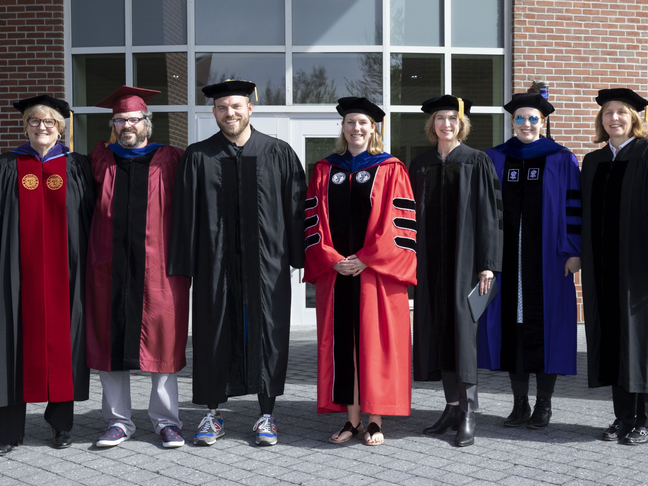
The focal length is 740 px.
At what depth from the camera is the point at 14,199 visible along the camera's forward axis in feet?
14.4

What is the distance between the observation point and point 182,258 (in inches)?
176

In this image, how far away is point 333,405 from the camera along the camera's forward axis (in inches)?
179

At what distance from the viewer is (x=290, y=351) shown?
7.38 metres

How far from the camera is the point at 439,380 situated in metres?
4.83

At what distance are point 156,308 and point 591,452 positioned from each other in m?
2.67

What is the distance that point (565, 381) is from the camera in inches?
240

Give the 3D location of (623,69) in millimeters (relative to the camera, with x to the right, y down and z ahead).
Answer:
(3501, -2030, 8622)

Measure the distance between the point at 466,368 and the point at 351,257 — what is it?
3.18 feet

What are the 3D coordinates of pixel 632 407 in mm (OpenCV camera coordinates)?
(1873, 998, 4483)

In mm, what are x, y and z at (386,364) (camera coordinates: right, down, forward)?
(373, 725, 4417)

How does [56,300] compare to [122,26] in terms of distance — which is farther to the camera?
[122,26]

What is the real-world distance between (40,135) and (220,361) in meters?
1.74

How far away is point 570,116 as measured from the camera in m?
8.57

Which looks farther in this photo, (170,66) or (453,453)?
(170,66)

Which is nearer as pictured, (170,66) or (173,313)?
(173,313)

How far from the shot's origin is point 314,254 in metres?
4.48

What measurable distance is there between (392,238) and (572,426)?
174cm

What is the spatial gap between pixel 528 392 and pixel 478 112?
4.35 meters

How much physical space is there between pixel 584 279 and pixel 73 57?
6.33 m

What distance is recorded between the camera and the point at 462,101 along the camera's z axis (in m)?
4.63
